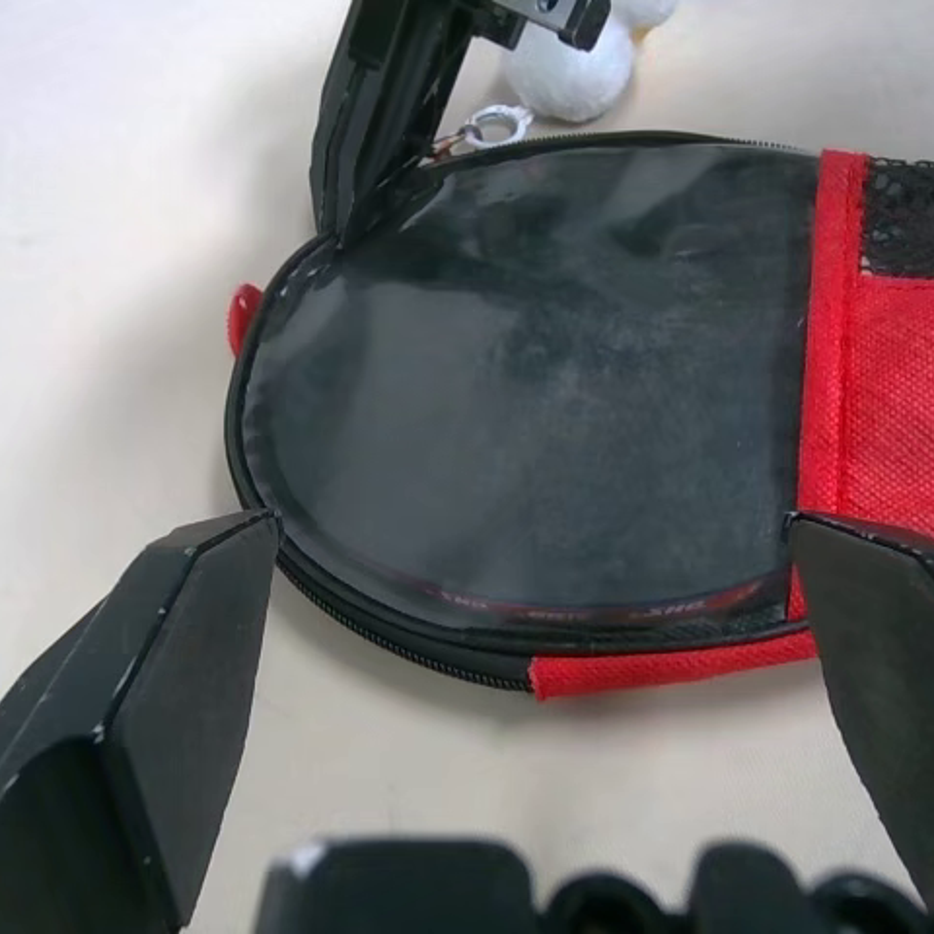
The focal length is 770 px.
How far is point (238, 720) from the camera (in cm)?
8.4
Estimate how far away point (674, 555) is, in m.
0.172
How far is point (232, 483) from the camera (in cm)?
20.2
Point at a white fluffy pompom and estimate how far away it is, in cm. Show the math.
Location: (561, 82)
Edges: (509, 79), (632, 65)
Apparent size = √((632 - 509)² + (79 - 65)²) = 124 px
Actual size ≈ 4.3 cm
Distance = focal length · actual size / apparent size = 770 · 4.3 / 124 = 26.7 cm
